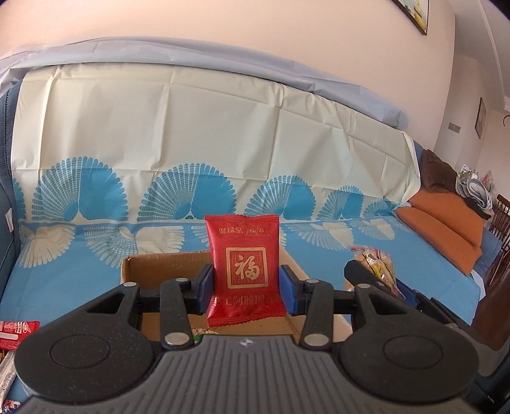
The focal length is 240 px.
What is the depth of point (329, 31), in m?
0.699
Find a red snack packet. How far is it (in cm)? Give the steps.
Position in the image: (245, 245)
Endpoints: (243, 216), (247, 321)
Apparent span = sqrt((247 - 243)^2 + (321 - 216)^2) = 105 px
Real span: about 7.1 cm
Distance from the camera = focal length * real span / apparent span = 240 * 7.1 / 105 = 16.2 cm
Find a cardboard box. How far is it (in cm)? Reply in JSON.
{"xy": [149, 270], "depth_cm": 34.7}
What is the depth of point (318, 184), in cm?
79.6
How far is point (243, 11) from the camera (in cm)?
56.7
